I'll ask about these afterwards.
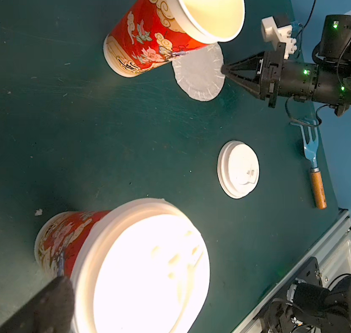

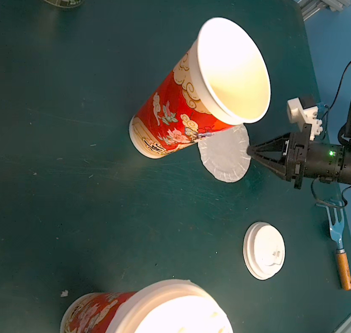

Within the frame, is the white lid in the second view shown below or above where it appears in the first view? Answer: below
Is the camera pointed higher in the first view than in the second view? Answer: no
